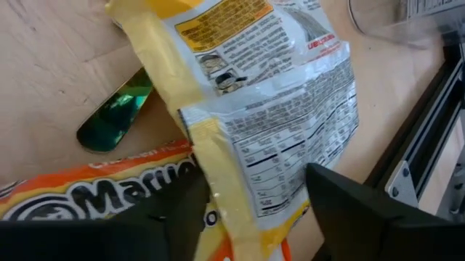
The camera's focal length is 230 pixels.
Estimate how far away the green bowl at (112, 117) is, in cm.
10.1
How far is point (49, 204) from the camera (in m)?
0.073
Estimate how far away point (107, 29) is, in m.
0.109
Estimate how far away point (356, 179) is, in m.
0.230
